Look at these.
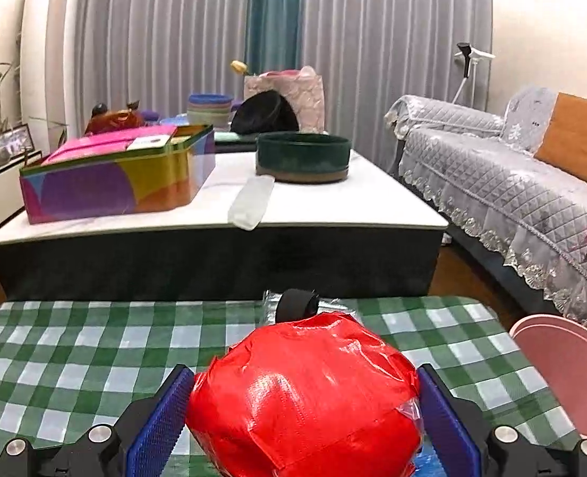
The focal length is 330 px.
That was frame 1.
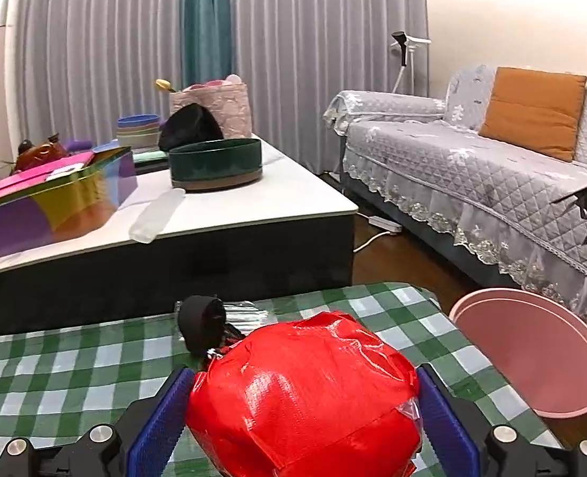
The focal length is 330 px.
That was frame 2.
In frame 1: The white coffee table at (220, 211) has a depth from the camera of 13.7in.
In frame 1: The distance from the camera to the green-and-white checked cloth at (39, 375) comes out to 9.3in.
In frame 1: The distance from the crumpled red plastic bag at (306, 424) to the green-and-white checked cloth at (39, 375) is 12.5in.
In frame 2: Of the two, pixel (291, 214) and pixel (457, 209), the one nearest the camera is pixel (291, 214).
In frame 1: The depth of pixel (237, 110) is 29.4in.
